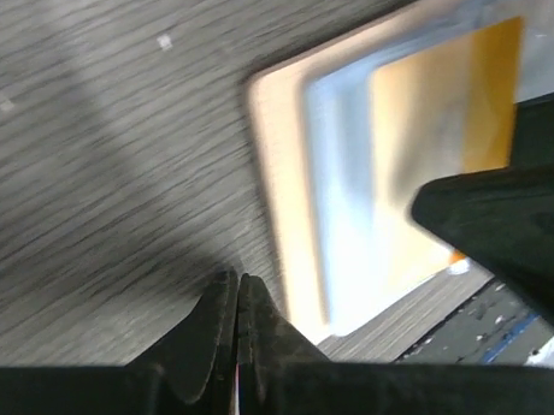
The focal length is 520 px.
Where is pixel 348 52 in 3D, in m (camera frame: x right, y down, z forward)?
(0.018, -0.041, 0.138)

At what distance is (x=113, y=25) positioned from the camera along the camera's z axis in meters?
0.102

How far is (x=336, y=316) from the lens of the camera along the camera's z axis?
0.182 m

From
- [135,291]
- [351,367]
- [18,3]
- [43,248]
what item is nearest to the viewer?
[351,367]

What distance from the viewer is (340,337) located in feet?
0.658

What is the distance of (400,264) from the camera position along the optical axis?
187 mm

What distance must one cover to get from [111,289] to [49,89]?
52 mm

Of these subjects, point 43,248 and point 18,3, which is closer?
point 18,3

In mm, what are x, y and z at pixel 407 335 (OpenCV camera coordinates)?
(58, 58, 237)

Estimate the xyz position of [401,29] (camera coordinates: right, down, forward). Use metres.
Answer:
(0.034, -0.049, 0.147)

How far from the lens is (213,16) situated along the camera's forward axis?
0.114 meters

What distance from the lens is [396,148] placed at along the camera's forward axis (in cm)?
15.6

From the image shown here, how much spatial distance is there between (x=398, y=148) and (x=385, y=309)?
82 millimetres

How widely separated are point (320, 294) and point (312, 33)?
3.27 inches

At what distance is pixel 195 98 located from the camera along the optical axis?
120 mm

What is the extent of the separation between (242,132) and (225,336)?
0.057m

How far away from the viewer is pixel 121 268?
0.126m

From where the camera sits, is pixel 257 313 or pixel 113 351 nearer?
pixel 257 313

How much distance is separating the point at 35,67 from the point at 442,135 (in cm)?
11.8

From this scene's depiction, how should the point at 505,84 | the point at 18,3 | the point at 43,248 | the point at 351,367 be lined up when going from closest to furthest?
the point at 351,367 → the point at 18,3 → the point at 43,248 → the point at 505,84

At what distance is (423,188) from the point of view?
5.94 inches

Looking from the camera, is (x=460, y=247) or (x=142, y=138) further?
(x=460, y=247)
